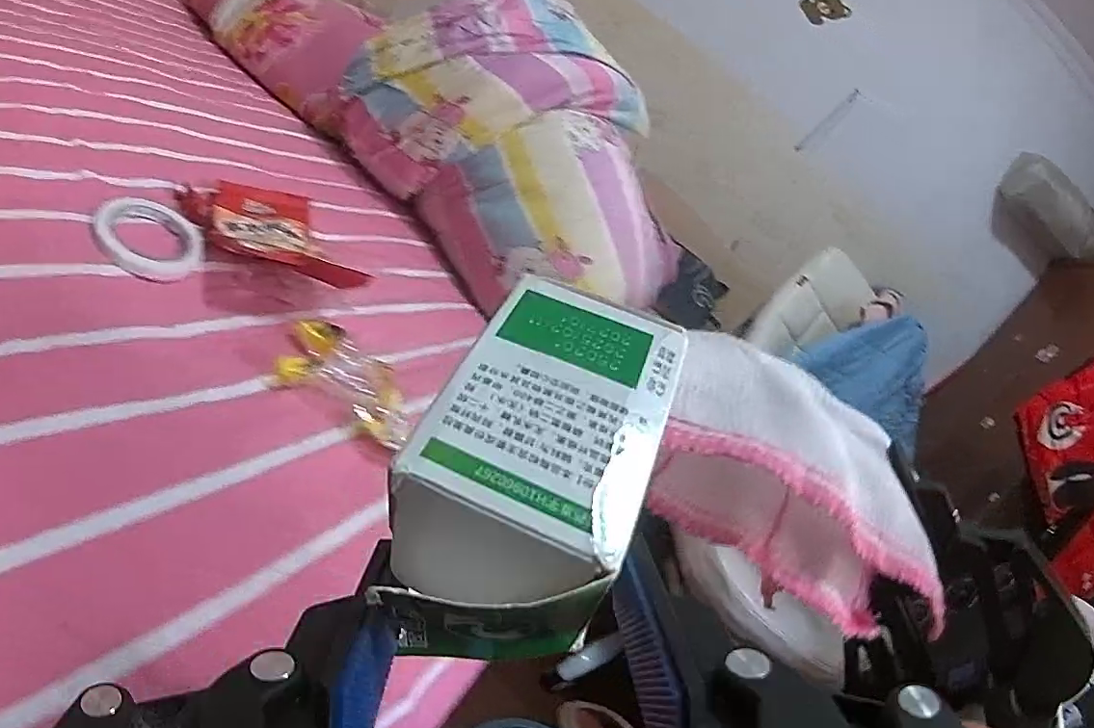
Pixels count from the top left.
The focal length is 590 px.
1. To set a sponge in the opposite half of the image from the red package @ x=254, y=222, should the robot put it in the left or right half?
right
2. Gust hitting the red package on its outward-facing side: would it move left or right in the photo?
right
